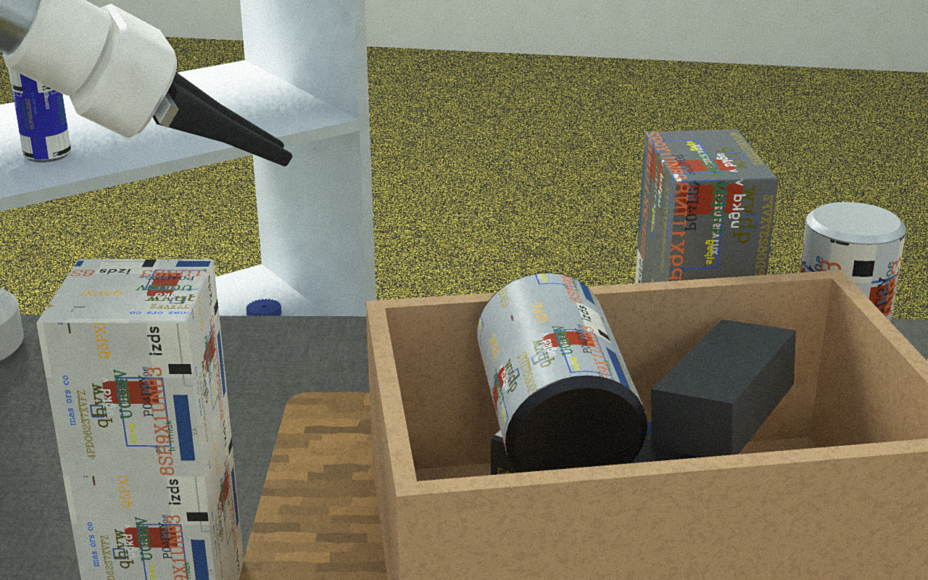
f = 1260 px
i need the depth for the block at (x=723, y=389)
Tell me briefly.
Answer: Its depth is about 67.5 cm.
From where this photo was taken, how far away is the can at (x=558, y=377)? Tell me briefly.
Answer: Depth: 63.1 cm.
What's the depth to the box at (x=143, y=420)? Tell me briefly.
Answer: Roughly 60.7 cm.
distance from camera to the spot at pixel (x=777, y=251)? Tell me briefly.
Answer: I'd estimate 275.4 cm.
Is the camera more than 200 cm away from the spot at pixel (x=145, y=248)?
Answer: Yes.
